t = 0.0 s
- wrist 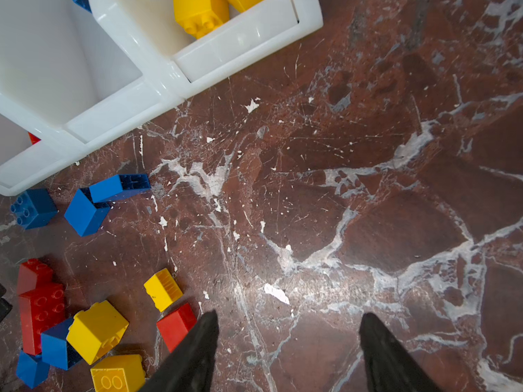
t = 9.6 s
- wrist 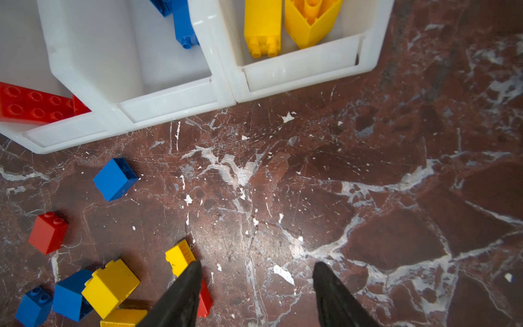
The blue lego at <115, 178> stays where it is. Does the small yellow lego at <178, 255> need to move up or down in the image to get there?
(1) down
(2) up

(2) up

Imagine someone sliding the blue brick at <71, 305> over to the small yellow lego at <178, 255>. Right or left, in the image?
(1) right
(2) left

(1) right

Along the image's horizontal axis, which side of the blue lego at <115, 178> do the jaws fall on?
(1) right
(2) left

(1) right

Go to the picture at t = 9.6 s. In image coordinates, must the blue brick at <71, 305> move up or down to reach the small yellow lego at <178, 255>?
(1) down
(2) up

(2) up

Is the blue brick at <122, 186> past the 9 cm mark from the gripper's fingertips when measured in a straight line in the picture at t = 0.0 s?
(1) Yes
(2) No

(1) Yes

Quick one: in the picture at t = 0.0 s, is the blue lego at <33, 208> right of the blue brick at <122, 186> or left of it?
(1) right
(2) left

(2) left

